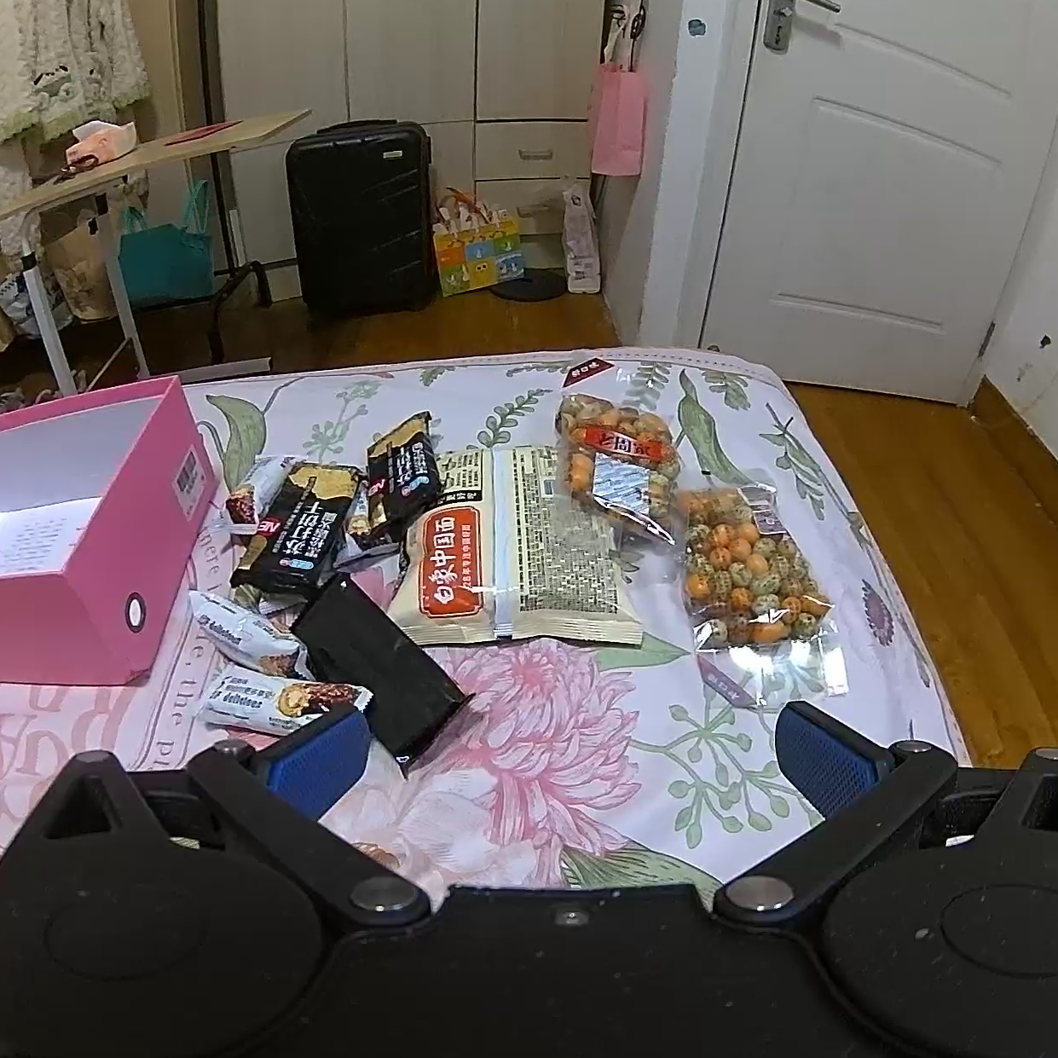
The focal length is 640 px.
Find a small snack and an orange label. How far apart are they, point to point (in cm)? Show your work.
Small snack: pixel (620, 450), depth ~ 44.8 cm
Orange label: pixel (449, 573), depth ~ 37.5 cm
Gap across the image ~ 13.8 cm
Depth gap = 44.8 - 37.5 = 7.3 cm
Straight-line distance = sqrt(gap across the image**2 + depth gap**2) = sqrt(13.8**2 + 7.3**2) = 15.6 cm
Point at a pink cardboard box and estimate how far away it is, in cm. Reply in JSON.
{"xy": [47, 531], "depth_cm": 43.3}
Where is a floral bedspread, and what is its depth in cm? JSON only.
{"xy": [586, 766], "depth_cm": 32.9}
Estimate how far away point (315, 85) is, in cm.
123.9
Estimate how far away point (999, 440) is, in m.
1.428
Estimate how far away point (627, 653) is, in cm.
38.3
